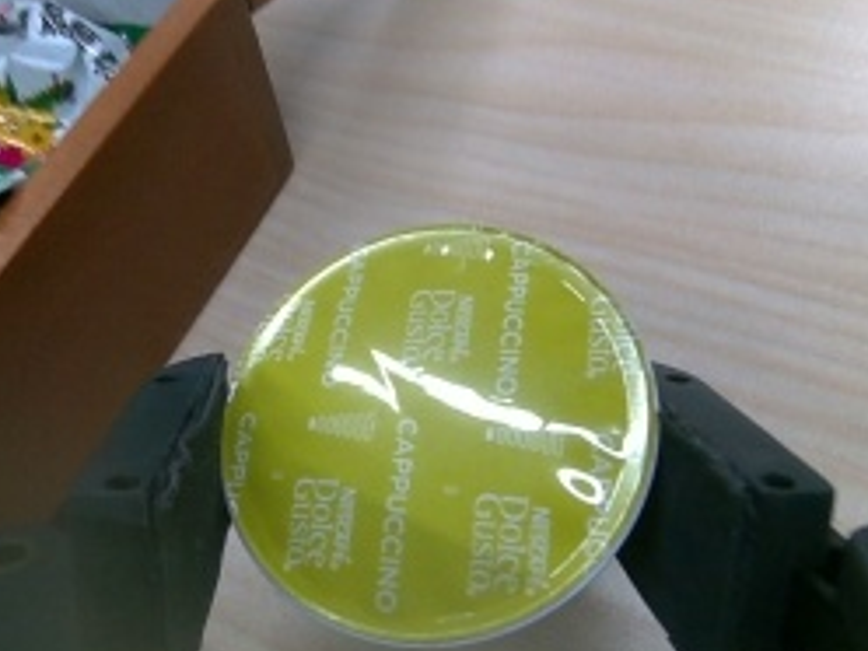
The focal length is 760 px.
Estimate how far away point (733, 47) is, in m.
0.17
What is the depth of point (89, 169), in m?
0.12
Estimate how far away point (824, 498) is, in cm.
6.8
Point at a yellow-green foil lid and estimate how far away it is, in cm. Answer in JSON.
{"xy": [439, 435], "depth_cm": 8.3}
